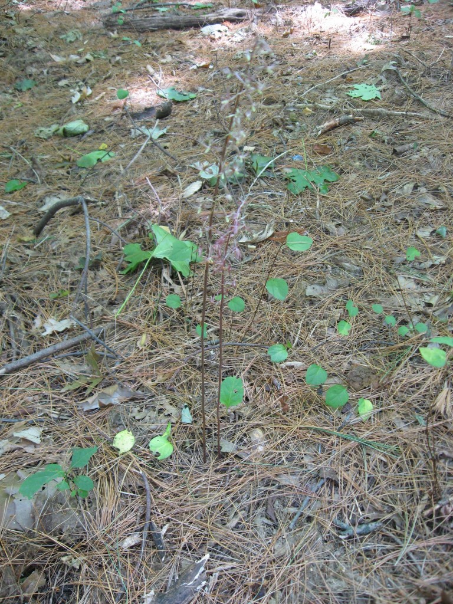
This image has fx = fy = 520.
Question: Check the length of the twig on ground at (360,110). [inches]
Answer: Looks like 10.9 inches.

Question: Out of the slender brown stem at (202,351) and the twig on ground at (360,110), which one is the farther away?
Answer: Farther: the twig on ground

